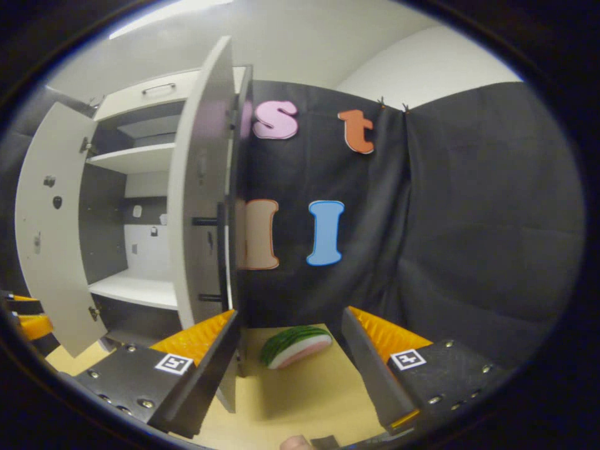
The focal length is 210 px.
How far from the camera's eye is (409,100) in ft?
2.912

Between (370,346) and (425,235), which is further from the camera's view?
(425,235)

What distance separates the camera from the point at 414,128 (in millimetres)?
877

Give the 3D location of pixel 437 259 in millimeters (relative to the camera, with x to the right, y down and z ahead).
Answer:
(640, 176, 761)

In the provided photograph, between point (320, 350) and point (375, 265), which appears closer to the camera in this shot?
point (320, 350)

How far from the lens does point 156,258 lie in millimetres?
634

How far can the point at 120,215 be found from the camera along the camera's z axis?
556 millimetres

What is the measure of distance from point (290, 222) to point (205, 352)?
75.0 cm

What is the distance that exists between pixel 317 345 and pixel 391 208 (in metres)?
0.774

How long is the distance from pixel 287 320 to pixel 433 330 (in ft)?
2.421

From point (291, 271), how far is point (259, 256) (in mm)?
159

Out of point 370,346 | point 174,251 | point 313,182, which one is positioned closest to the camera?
point 370,346

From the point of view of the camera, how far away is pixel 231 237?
1.303ft

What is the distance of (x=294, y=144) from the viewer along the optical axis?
0.799m

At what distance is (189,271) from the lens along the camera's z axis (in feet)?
0.607

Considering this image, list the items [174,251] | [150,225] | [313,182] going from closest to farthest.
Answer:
[174,251] → [150,225] → [313,182]

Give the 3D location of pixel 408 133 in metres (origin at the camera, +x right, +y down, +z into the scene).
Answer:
(0.634, -0.600, 0.925)

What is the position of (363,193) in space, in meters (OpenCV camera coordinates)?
(0.301, -0.169, 0.904)

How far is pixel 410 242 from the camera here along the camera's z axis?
3.039 feet

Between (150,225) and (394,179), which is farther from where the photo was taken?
(394,179)

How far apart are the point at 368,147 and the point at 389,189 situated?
0.835 ft

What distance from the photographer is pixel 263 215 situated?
0.802m

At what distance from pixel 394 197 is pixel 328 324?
31.81 inches
